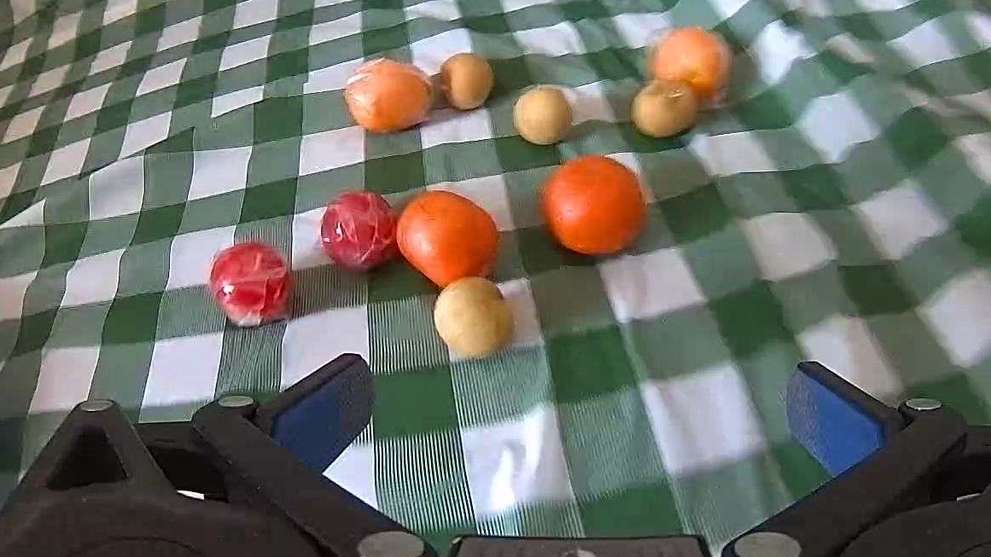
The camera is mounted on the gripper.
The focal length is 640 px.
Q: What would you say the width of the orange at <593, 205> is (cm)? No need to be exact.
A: 4 centimetres.
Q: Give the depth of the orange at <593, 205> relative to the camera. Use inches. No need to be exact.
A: 9 inches.
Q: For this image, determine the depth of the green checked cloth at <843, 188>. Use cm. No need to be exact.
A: 26 centimetres.
